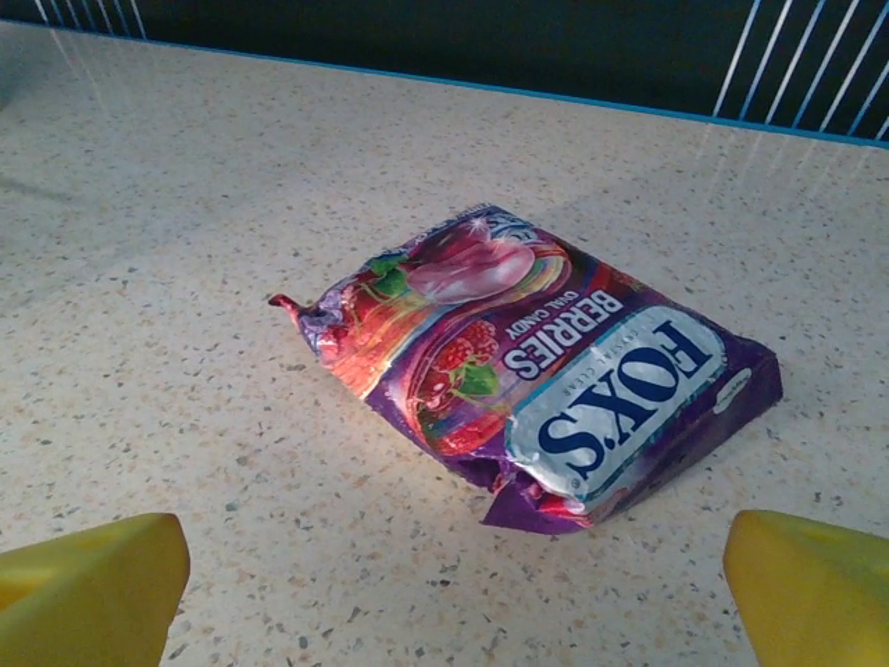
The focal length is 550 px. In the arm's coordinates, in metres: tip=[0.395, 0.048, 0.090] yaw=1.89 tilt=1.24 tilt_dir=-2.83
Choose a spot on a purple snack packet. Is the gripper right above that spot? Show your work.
Purple snack packet: at (566, 388)
Spot straight below the gripper: (444, 665)
Error right in the image: about 0.035 m
Error up in the image: about 0.065 m
Image right, in the arm's axes = (cos(yaw), sin(yaw)) = (cos(1.89), sin(1.89)) = (-0.314, 0.949)
Image up, in the arm's axes = (-sin(yaw), cos(yaw)) = (-0.949, -0.314)
Move = error right * image right + error up * image up = 0.035 * (-0.314, 0.949) + 0.065 * (-0.949, -0.314) = (-0.073, 0.013) m
Goal = tip + move = (0.395, 0.048) + (-0.073, 0.013) = (0.322, 0.061) m
Length of the move = sqrt((-0.073)^2 + 0.013^2) = 0.074 m
Lined up (within 0.02 m)? 0.074 >= 0.02, so no
